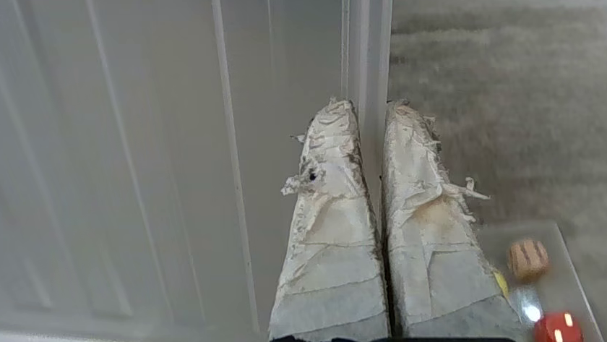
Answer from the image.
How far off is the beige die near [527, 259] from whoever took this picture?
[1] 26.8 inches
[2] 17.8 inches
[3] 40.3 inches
1
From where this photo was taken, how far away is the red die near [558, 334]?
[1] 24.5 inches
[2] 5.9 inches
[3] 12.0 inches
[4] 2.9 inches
1
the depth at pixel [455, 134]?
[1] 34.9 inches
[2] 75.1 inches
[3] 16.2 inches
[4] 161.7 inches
1
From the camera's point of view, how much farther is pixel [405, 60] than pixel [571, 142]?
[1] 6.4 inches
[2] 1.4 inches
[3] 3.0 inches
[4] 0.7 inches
1
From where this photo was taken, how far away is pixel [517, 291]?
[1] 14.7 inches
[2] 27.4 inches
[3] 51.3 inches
2
